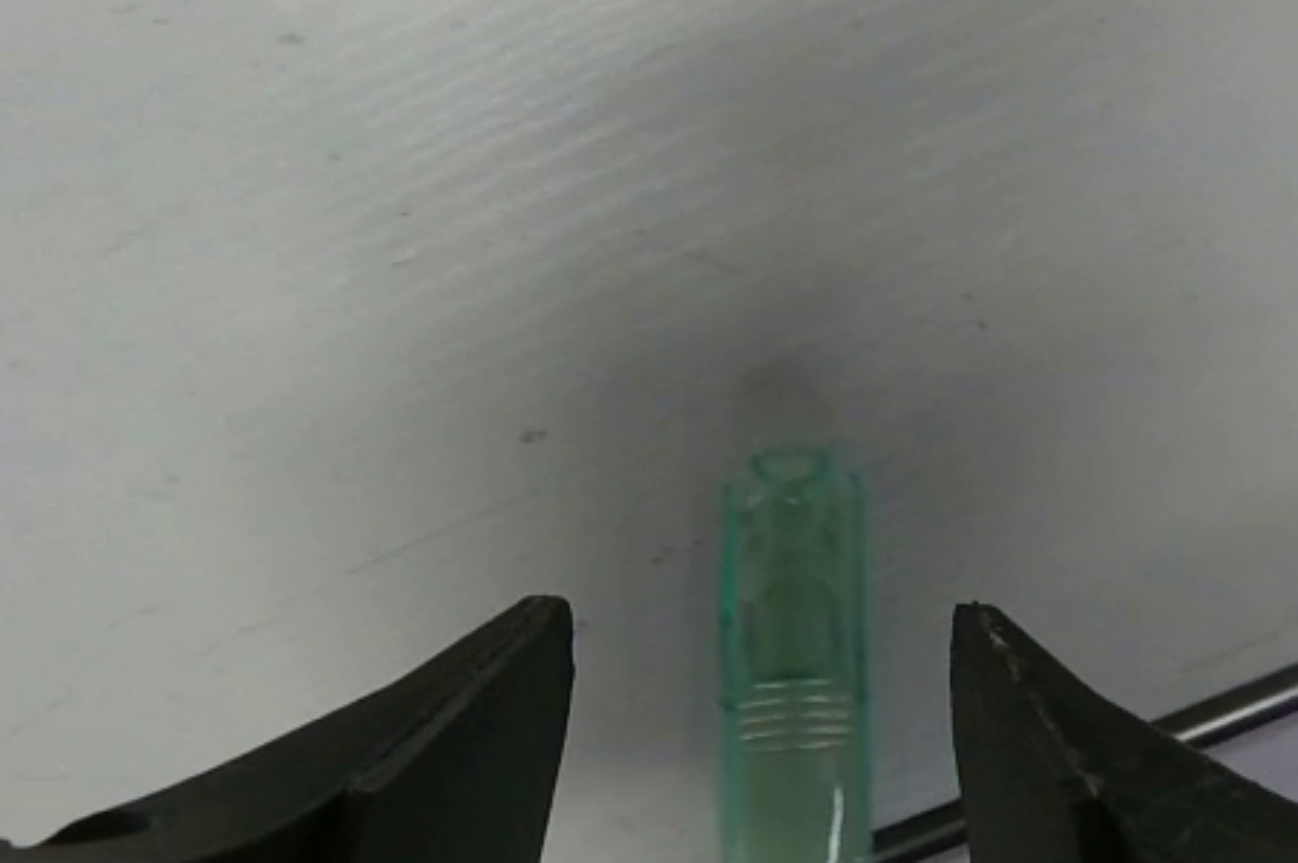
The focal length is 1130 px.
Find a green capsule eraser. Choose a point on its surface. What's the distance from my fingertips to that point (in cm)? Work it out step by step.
Where the fingertips would meet: at (755, 627), depth ≈ 14.9 cm
Green capsule eraser: at (795, 694), depth ≈ 17.9 cm
Forward = object depth - fingertip depth = 17.9 - 14.9 = 3.0 cm
Right of the fingertips ≈ 0.5 cm
Down from the fingertips ≈ 1.4 cm
Straight-line distance = sqrt(forward^2 + right^2 + down^2) = sqrt(3.0^2 + 0.5^2 + 1.4^2) = 3.3 cm
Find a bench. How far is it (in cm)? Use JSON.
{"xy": [764, 145], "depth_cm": 14.8}
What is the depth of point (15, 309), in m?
0.148
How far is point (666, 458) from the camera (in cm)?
16.9
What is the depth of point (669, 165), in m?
0.148
